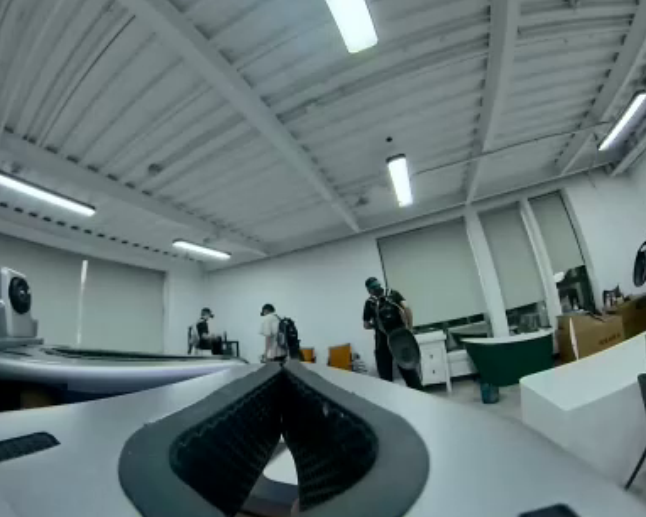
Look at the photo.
**In this picture, how far from the camera is point (465, 161)? A rough figure will do. Use a full sentence.**
The camera's distance to point (465, 161) comes out to 2.6 m.

**So how far away from us is point (492, 377) in this picture? A rough figure will do. Use a full sentence.**
The distance between the lens and point (492, 377) is 2.9 m.

**Now determine: point (188, 316) or point (296, 85), which is farther from the camera? Use a full sentence.**
In terms of distance to the camera, between point (188, 316) and point (296, 85) the larger belongs to point (188, 316).

